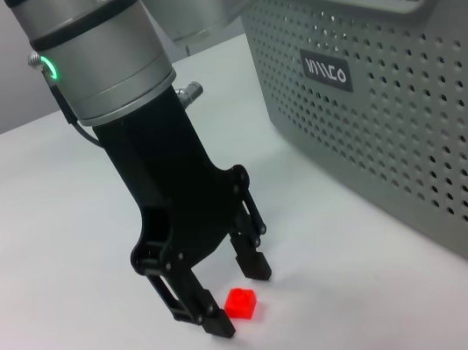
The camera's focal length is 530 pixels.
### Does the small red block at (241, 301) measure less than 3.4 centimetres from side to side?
Yep

